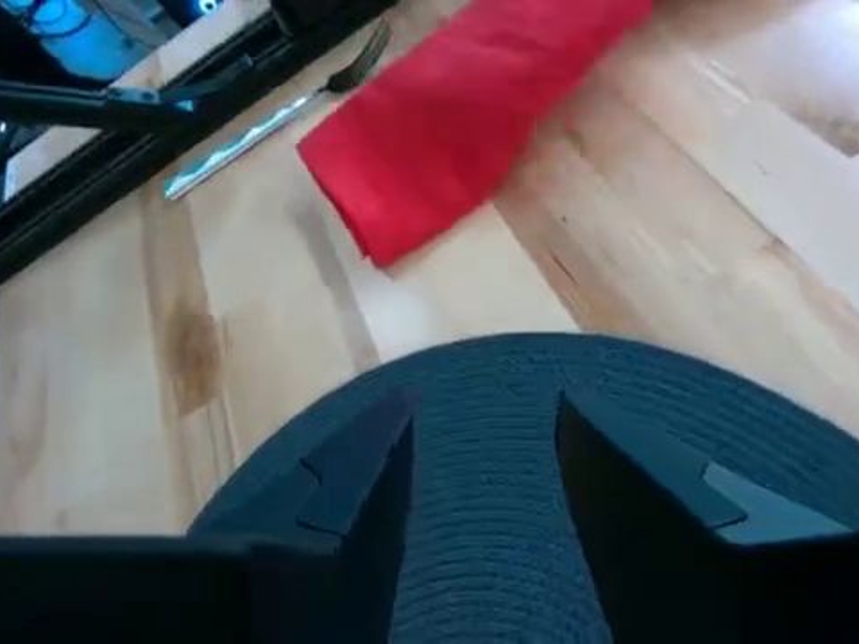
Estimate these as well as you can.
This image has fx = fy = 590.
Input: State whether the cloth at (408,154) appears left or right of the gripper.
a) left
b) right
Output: a)
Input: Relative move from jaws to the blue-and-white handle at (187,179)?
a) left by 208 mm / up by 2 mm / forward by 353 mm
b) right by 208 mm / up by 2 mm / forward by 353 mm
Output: a)
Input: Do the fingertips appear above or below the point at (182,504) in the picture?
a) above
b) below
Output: a)
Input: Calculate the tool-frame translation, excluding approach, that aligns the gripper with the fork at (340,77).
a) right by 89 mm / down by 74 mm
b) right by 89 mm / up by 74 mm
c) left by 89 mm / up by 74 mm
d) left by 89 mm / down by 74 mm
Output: c)
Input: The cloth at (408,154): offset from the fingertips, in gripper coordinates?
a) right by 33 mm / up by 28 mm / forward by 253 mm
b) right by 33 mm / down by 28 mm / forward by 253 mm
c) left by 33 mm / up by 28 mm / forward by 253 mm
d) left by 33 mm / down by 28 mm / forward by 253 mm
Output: c)
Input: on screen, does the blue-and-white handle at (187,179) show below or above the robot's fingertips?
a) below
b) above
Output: b)
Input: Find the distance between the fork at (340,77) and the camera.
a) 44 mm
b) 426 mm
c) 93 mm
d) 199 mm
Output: b)
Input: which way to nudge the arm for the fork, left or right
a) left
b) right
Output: a)
